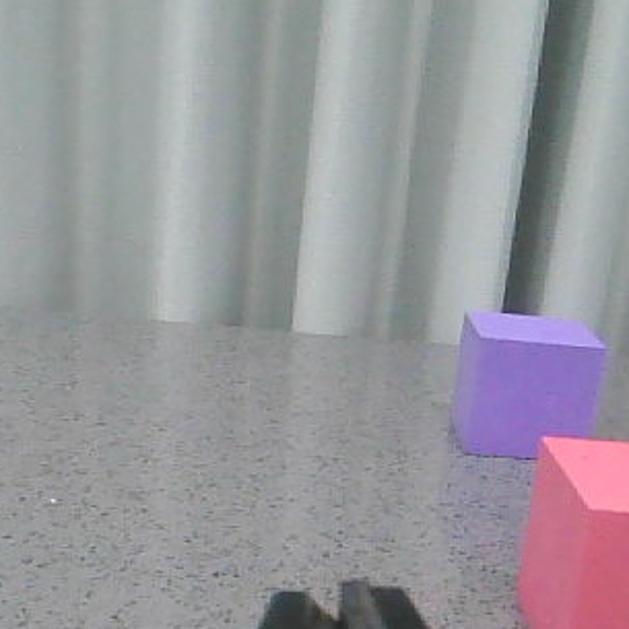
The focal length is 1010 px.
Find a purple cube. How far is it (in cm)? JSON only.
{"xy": [531, 370], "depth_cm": 48.3}
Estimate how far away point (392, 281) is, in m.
0.736
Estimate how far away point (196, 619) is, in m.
0.325
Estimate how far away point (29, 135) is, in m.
0.681
